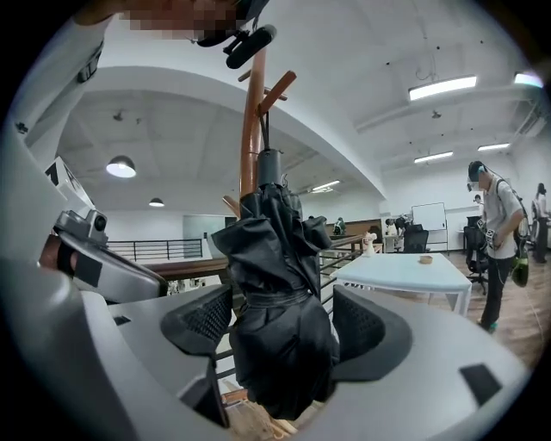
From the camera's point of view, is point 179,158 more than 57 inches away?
Yes
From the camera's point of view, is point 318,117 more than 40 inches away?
Yes
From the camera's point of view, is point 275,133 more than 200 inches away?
No
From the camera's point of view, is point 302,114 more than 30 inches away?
Yes
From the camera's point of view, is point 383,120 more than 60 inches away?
Yes
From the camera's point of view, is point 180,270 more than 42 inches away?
No
